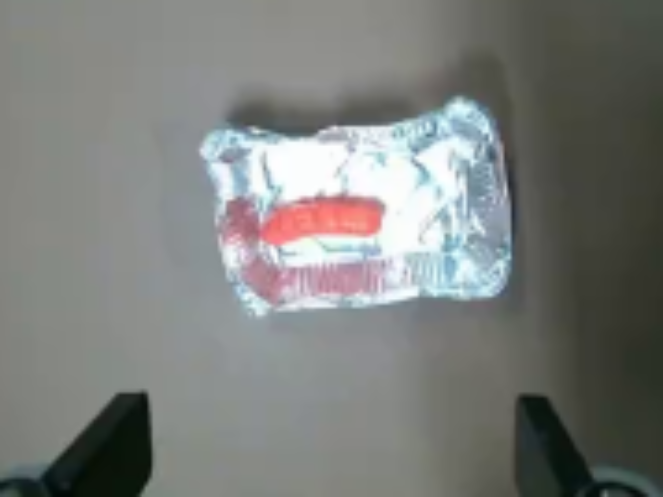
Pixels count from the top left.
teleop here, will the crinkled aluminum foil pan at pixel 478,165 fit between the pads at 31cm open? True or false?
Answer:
True.
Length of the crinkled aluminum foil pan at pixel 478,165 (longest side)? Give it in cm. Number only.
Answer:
22.5
